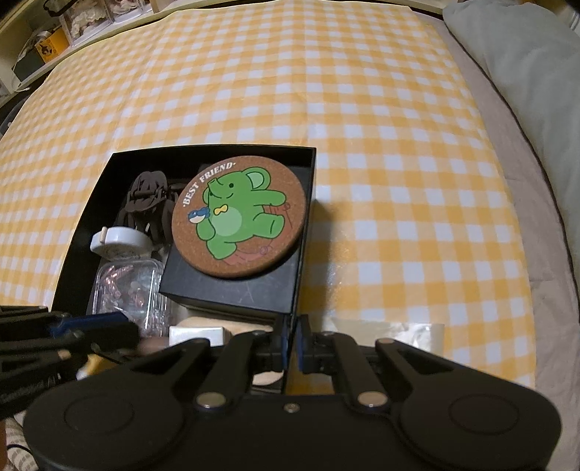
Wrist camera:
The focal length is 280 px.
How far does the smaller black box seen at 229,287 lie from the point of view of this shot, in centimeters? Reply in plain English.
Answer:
Seen from the camera, the smaller black box seen at 229,287 lies at a depth of 17.3 cm.
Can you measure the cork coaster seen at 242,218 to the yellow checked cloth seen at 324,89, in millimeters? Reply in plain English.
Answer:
The 3D distance between the cork coaster seen at 242,218 and the yellow checked cloth seen at 324,89 comes to 229 mm.
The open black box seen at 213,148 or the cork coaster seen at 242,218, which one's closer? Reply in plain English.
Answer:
Between the open black box seen at 213,148 and the cork coaster seen at 242,218, the nearer to the camera turns out to be the cork coaster.
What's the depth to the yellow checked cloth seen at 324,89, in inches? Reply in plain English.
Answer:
The yellow checked cloth seen at 324,89 lies at roughly 12.3 in from the camera.
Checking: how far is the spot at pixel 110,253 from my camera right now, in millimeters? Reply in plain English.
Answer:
The z-distance from the camera to the spot at pixel 110,253 is 207 mm.
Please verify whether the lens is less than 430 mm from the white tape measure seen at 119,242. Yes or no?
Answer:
Yes
